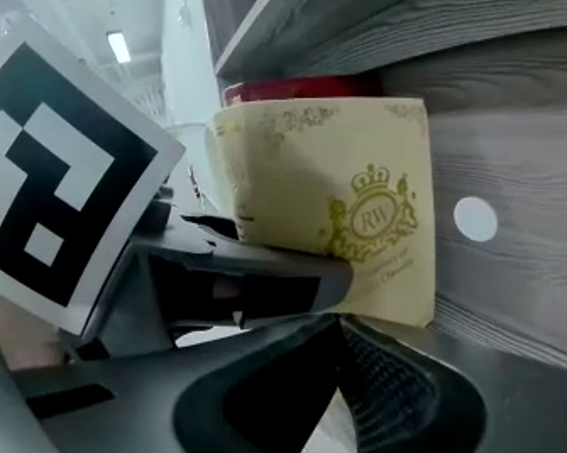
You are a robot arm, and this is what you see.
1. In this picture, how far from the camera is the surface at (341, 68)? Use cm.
Approximately 26.2 cm.
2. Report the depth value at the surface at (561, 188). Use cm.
It's 11.9 cm away.
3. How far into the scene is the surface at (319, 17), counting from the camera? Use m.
That's 0.186 m.
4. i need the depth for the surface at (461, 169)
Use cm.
Its depth is about 19.9 cm.
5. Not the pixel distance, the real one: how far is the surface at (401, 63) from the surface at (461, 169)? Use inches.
The distance is about 5.0 in.
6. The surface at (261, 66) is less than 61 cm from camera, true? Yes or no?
Yes.
